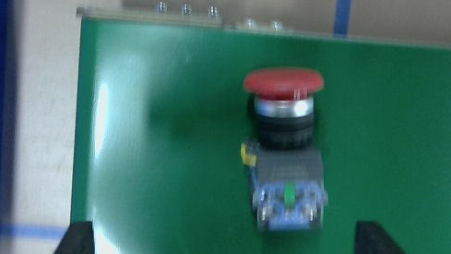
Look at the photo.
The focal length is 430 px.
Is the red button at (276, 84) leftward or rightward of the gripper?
Right.

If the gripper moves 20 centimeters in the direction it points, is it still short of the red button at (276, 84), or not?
No.

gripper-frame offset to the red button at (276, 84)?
Right: 3.0 centimeters, up: 4.5 centimeters and forward: 7.3 centimeters.

